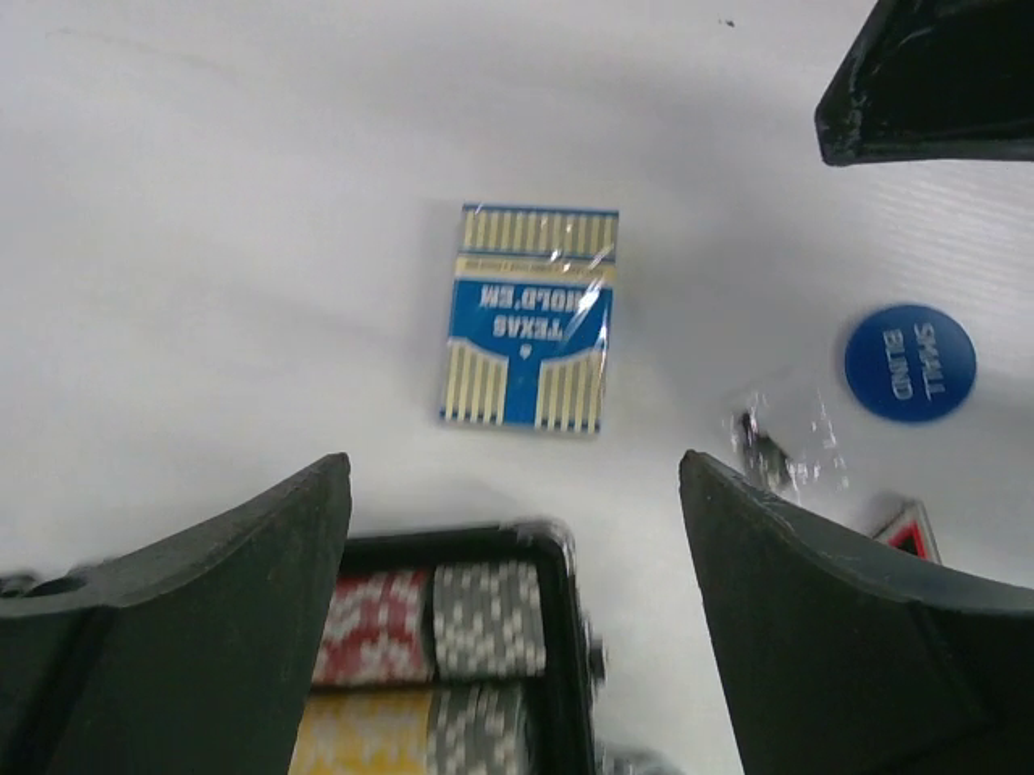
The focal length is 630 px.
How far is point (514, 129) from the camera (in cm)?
28.3
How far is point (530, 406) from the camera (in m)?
0.248
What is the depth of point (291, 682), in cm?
11.0
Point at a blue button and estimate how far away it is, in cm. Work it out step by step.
Position in the image: (910, 359)
Endpoints: (845, 364), (975, 364)
Apparent size = 975 - 845 = 130 px
True size ~ 4.8 cm
Depth = focal length * true size / apparent size = 630 * 4.8 / 130 = 23.3 cm
